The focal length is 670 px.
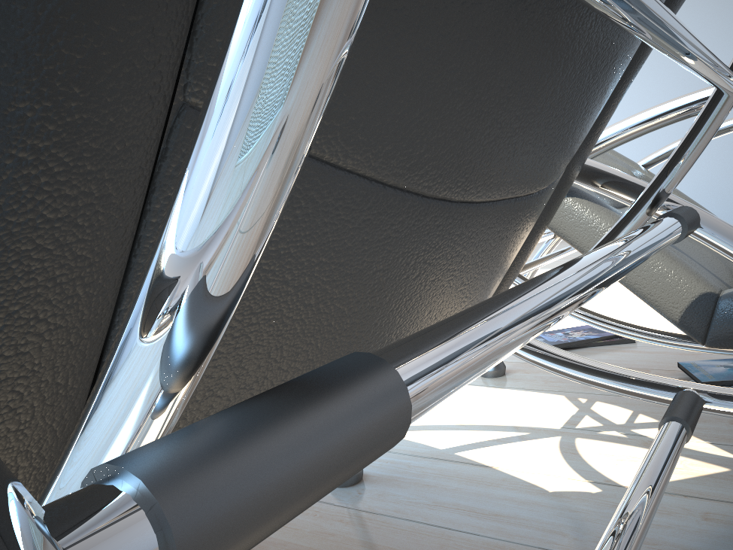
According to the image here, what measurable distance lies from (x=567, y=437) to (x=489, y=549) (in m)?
0.48

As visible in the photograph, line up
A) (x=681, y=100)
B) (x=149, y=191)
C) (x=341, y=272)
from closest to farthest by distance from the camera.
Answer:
(x=149, y=191)
(x=341, y=272)
(x=681, y=100)

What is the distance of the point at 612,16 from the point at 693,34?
0.15m

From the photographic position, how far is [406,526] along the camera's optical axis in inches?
44.9

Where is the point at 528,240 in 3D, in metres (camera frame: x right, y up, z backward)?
(0.18, 0.04, -0.72)

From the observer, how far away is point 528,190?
47 cm

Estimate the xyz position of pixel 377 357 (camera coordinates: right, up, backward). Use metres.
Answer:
(0.00, -0.02, -0.20)

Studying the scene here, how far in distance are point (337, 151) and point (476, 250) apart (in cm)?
18

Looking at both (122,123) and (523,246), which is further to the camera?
(523,246)

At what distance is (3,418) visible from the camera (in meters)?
0.26

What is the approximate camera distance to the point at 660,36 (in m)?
0.31

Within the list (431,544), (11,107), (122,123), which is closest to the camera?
(11,107)

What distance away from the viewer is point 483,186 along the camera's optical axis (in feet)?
1.29

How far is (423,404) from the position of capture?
8.2 inches

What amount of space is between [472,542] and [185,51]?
37.9 inches

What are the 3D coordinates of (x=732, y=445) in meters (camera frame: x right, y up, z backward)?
(0.73, -0.34, -1.31)

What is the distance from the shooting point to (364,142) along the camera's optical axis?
0.30 metres

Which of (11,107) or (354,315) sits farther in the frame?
(354,315)

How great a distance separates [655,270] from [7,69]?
3.16ft

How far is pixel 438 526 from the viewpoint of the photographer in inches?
44.4

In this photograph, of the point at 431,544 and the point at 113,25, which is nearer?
the point at 113,25

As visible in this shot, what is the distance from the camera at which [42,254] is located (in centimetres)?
22

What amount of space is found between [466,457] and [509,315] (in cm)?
119
